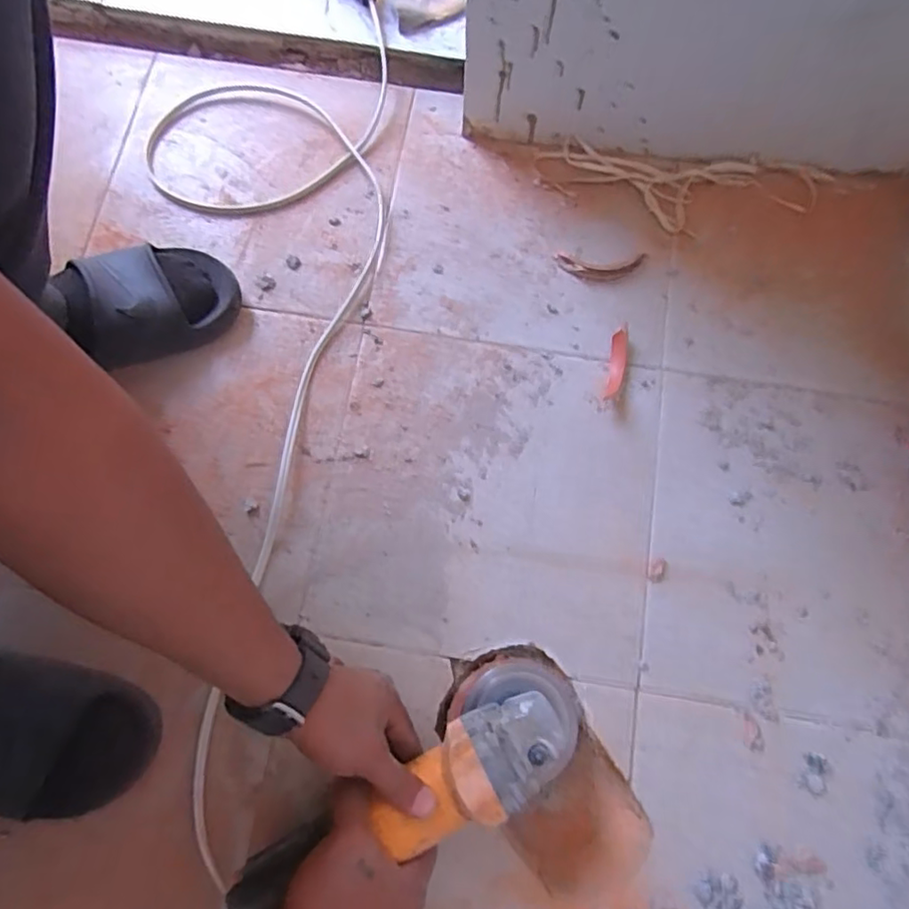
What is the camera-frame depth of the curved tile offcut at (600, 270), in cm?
60.9
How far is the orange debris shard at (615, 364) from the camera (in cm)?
58.0
